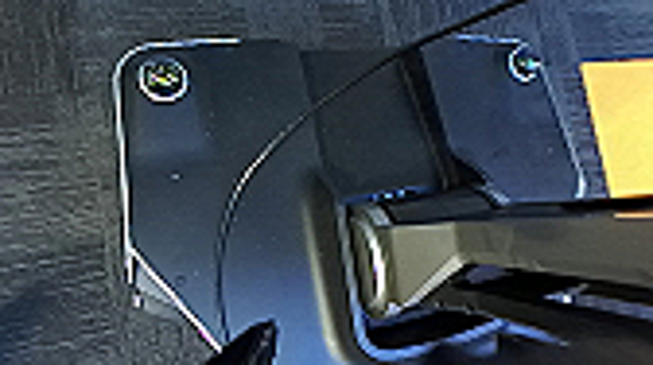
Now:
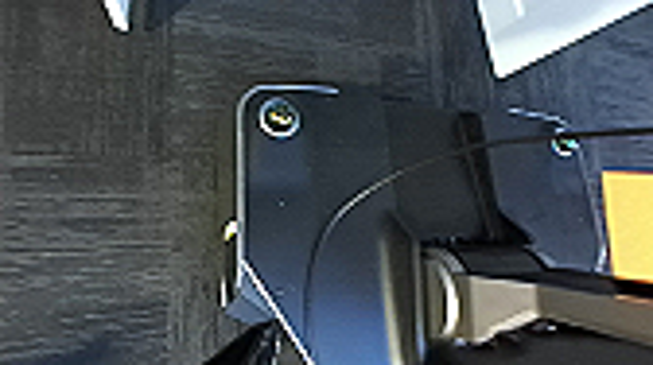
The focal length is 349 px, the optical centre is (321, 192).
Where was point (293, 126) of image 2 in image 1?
[182, 86]
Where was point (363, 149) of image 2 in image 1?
[274, 103]
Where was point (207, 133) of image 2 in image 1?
hidden
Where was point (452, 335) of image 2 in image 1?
[385, 300]
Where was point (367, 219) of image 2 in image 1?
[285, 182]
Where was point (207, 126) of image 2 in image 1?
hidden
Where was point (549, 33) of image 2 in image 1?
out of view
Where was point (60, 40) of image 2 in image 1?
out of view
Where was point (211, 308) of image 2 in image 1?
hidden
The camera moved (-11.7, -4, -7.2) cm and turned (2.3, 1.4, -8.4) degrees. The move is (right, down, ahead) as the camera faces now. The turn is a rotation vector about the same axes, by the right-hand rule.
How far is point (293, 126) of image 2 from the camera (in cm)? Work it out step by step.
Match in image 1: (182, 86)
Lens distortion: small
Corrected for the turn = (182, 86) rotated by (-2.3, -1.4, 8.4) degrees = (190, 81)
Shift in x = 190 - 293 = -103 px
Pixels from centre = 190 - 321 = -131 px
Depth = (focal length * move right - pixels from centre * move ahead) / shift = (349 * (-11.7) - (-131) * (-7.2)) / (-103) = (-4083.3 - 943.2) / (-103) = -5026.5 / (-103) = 48.8 cm
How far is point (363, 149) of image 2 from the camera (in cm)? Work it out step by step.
Match in image 1: (274, 103)
Lens distortion: small
Corrected for the turn = (274, 103) rotated by (-2.3, -1.4, 8.4) degrees = (278, 111)
Shift in x = 278 - 363 = -85 px
Pixels from centre = 278 - 321 = -43 px
Depth = (focal length * move right - pixels from centre * move ahead) / shift = (349 * (-11.7) - (-43) * (-7.2)) / (-85) = (-4083.3 - 309.6) / (-85) = -4392.9 / (-85) = 51.7 cm
